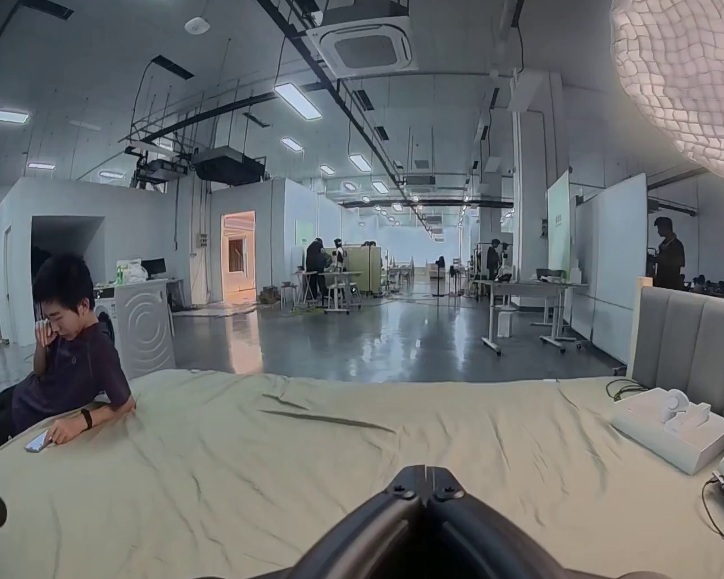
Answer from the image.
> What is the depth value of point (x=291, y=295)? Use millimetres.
Estimated at 6898 mm.
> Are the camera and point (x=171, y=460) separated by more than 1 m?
no
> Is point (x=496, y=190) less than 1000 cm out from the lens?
yes
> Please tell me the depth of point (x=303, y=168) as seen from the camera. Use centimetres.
Roughly 789.1 cm from the viewpoint.
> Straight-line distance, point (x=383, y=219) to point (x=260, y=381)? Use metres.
Roughly 6.550 m.
